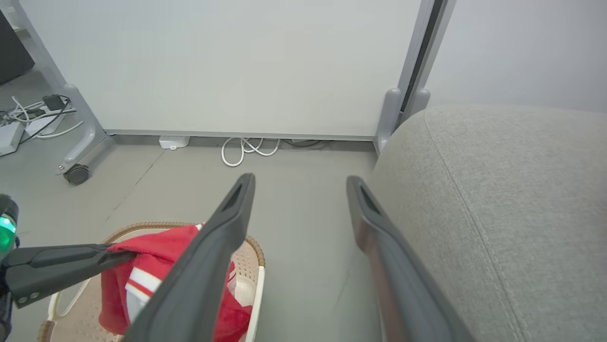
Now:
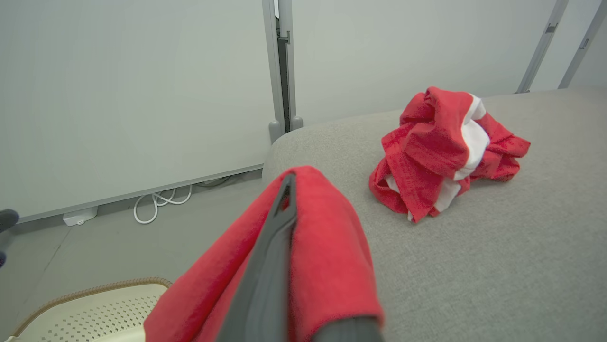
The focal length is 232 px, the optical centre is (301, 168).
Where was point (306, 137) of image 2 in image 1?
[477, 119]
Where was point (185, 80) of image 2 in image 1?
[313, 17]
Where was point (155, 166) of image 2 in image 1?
[253, 110]
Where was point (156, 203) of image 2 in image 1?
[243, 148]
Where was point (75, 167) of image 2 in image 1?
[179, 93]
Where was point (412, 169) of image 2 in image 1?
out of view
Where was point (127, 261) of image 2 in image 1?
[208, 198]
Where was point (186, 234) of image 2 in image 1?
[267, 189]
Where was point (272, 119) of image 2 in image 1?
[394, 86]
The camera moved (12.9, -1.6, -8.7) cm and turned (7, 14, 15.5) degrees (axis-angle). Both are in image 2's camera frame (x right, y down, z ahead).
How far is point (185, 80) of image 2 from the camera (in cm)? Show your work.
Same point in image 1: (313, 17)
Lens distortion: small
With the camera's turn undone = (313, 17) rotated by (-7, -14, -15.5) degrees = (221, 59)
Shift in x = 221 - 185 = 36 px
Pixels from centre = 221 - 301 = -80 px
Depth = (focal length × move right - pixels from centre × move ahead) / shift = (232 × 12.9 - (-80) × (-8.7)) / 36 = (2992.8 - 696) / 36 = 2296.8 / 36 = 63.8 cm
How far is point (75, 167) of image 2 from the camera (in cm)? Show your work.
Same point in image 1: (179, 93)
Lens distortion: too large to triangulate
Estimated depth ≈ 66.0 cm
